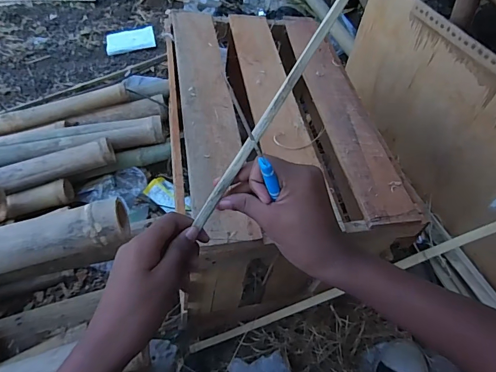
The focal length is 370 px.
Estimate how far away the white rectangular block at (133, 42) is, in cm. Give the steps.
Edge pixels: (105, 46), (155, 36)
True span ~ 19.5 cm
Span in pixels = sqrt((155 - 105)**2 + (46 - 36)**2) = 51 px
Distance from the camera = focal length * true span / span in pixels = 370 * 19.5 / 51 = 141.5 cm
